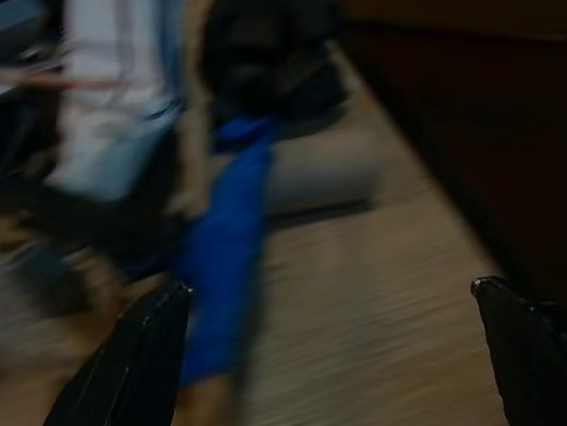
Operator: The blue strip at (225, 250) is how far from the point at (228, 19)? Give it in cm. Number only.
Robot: 17.1
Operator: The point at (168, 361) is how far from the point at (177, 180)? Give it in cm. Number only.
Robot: 16.6
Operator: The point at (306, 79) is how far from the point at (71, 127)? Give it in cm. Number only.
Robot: 14.5
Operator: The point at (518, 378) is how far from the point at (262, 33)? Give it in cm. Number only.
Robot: 26.2
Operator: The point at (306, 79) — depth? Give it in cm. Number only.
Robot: 30.5
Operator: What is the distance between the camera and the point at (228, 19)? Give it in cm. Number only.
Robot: 30.5
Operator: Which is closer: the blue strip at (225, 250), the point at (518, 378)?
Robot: point at (518, 378)
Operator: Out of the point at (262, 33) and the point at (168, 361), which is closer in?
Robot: point at (168, 361)
